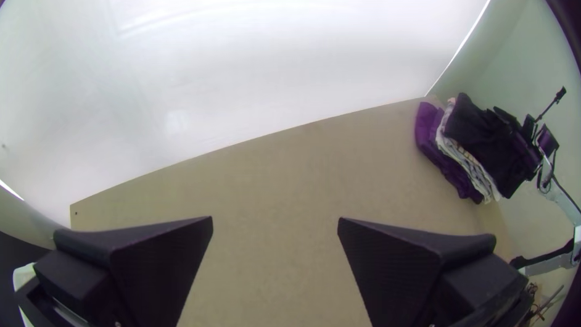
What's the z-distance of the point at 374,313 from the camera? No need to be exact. I'd say 69 millimeters.
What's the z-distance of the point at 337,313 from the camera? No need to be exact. I'd say 298 millimeters.
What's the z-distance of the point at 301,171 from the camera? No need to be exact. I'd say 416 millimeters.
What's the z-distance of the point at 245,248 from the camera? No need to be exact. I'd say 329 millimeters.
